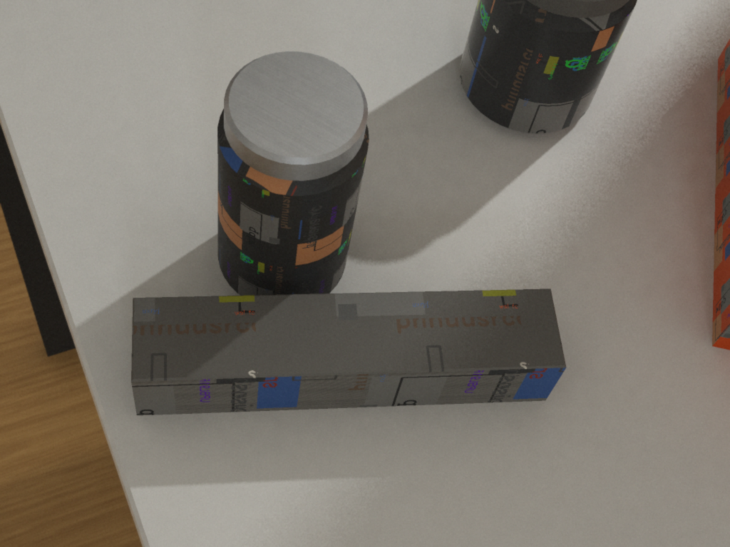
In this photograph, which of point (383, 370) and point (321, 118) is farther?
point (383, 370)

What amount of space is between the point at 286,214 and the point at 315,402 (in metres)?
0.097

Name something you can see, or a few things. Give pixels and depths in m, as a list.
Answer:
- jar [289,174]: 0.438 m

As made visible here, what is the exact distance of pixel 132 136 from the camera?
0.580 metres

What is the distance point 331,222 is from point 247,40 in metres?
0.191

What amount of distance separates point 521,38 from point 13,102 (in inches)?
10.56

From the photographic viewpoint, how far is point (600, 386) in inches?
21.10

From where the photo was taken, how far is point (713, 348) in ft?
1.818

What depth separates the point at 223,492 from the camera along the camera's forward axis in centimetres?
48.8

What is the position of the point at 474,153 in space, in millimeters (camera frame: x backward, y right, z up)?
(-600, 60, 66)

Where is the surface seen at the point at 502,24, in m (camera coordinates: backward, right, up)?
(-0.551, 0.069, 0.125)

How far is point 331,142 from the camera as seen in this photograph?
17.23 inches

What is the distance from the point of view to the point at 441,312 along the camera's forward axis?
1.648 ft

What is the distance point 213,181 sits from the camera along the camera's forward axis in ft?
1.873

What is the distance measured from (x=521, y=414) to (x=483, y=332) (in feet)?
0.169

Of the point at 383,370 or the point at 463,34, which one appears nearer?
the point at 383,370

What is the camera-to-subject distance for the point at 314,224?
18.46 inches

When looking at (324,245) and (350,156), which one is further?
(324,245)
